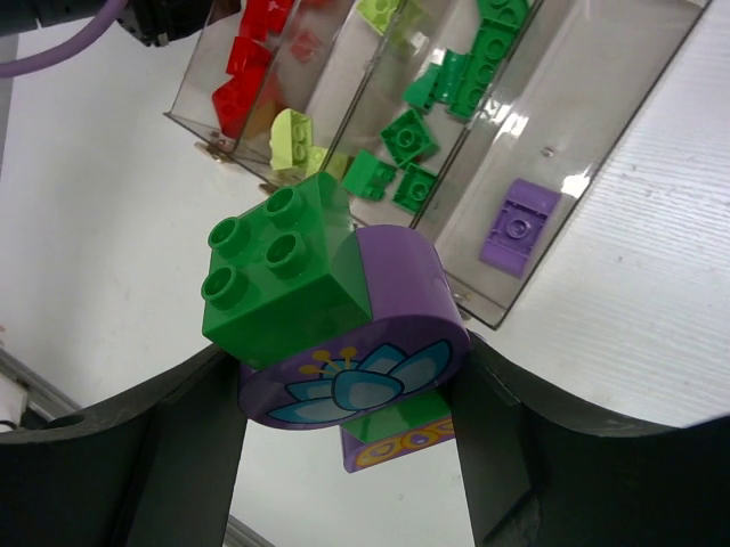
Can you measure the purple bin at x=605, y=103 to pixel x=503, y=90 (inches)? 2.6 in
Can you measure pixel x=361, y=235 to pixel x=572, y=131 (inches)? 9.4 in
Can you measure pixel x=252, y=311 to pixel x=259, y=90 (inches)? 11.6 in
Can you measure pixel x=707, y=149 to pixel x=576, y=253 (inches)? 3.7 in
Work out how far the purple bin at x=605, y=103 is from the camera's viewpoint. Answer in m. 0.289 m
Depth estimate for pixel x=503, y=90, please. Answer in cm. 30.8 cm
